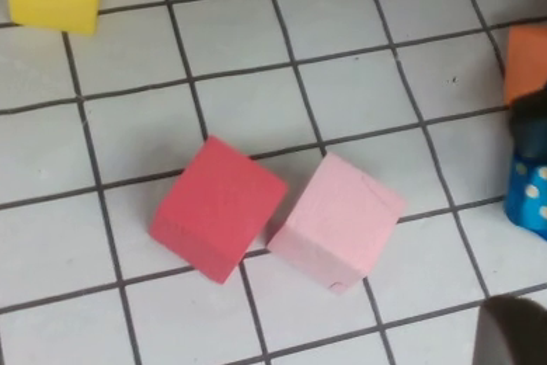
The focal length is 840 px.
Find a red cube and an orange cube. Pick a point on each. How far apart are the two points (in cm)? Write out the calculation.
Red cube: at (225, 198), depth: about 30.9 cm
Orange cube: at (540, 51), depth: about 37.7 cm
Difference in the image plane: about 15.3 cm
Depth difference = 37.7 - 30.9 = 6.8 cm
Straight-line distance = sqrt(difference in the image plane^2 + depth difference^2) = sqrt(15.3^2 + 6.8^2) = 16.7 cm
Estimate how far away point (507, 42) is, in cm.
40.0
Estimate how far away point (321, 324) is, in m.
0.333
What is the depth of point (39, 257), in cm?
32.6
